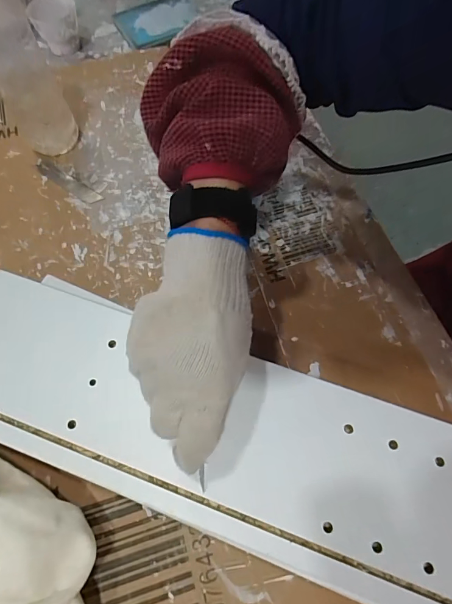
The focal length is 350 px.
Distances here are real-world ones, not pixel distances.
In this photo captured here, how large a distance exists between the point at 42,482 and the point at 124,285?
181 mm

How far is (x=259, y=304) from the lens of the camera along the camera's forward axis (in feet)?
1.134

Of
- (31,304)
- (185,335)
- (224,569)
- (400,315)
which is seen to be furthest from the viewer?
(400,315)

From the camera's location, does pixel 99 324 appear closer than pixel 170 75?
No

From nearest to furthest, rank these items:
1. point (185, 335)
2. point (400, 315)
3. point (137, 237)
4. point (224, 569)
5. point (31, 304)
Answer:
point (185, 335)
point (224, 569)
point (31, 304)
point (400, 315)
point (137, 237)

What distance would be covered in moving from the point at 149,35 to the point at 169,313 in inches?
19.27

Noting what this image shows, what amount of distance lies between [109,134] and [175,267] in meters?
0.300

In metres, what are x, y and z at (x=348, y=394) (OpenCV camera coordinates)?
(0.091, 0.069, 0.264)

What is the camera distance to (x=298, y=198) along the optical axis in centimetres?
39.4

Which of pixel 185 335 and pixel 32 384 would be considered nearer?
pixel 185 335

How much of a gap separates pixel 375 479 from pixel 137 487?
0.532 feet

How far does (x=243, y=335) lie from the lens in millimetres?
213

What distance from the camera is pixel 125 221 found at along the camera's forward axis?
388 millimetres

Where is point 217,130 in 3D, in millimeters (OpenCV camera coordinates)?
(-6, -108, 223)

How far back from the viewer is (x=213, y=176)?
23.2cm

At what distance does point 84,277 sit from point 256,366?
205 mm

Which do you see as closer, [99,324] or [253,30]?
[253,30]

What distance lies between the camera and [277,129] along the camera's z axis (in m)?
0.231

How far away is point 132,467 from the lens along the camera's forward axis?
0.810 ft

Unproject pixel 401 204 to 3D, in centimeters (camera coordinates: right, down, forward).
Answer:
(64.3, -35.8, 129.7)

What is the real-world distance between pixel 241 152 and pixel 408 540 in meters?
0.272

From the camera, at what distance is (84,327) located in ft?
0.939

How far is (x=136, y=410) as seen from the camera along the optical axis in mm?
264
